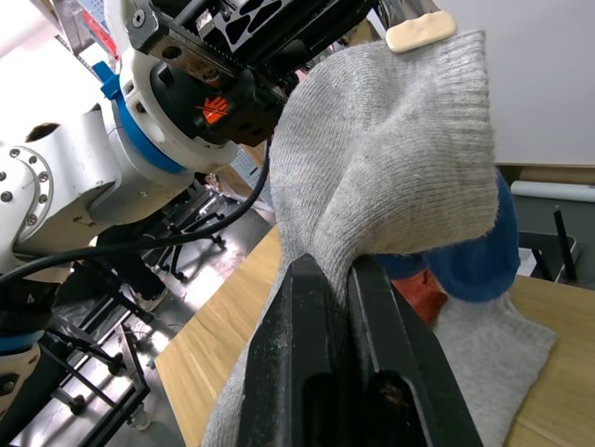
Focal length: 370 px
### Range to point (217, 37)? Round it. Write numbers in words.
fifteen centimetres

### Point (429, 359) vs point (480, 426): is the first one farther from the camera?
no

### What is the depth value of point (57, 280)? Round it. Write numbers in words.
twenty-one centimetres

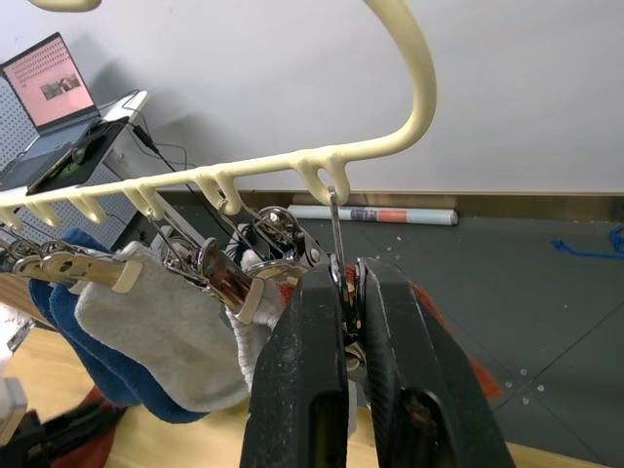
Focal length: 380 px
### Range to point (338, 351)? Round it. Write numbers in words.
six centimetres

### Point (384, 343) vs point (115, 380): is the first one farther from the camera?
no

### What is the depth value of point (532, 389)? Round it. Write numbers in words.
eighty-five centimetres

